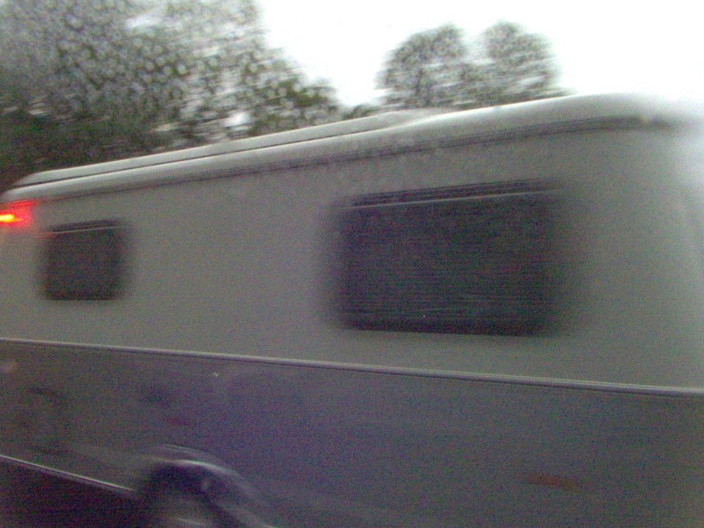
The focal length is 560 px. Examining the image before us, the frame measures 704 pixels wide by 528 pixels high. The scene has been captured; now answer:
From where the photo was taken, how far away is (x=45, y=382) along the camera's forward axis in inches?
122

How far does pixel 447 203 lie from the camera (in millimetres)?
2154

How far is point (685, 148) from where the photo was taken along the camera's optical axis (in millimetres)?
1870

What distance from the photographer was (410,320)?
216 cm

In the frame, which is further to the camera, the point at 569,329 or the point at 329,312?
the point at 329,312

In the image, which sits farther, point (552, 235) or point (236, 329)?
point (236, 329)

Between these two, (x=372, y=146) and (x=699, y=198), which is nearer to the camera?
(x=699, y=198)

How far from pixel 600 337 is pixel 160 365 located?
191cm

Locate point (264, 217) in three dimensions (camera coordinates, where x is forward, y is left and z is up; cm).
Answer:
(249, 39, 20)

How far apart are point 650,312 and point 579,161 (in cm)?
51

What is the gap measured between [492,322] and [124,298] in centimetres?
186

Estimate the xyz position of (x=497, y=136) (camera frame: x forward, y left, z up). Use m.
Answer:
(2.08, -0.51, 0.43)

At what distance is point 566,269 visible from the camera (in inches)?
78.8

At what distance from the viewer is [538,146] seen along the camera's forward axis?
2.04 metres

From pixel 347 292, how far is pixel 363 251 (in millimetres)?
169

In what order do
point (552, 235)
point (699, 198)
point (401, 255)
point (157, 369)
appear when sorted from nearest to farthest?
point (699, 198)
point (552, 235)
point (401, 255)
point (157, 369)

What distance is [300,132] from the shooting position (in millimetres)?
2671

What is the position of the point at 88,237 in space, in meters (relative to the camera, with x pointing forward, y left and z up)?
(3.00, 1.47, 0.14)

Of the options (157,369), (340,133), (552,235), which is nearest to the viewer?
(552,235)

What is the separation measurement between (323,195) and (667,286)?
4.12 ft

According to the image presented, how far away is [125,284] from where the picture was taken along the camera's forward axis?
111 inches

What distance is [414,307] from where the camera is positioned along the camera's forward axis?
2158 mm

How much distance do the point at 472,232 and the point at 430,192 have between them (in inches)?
8.9
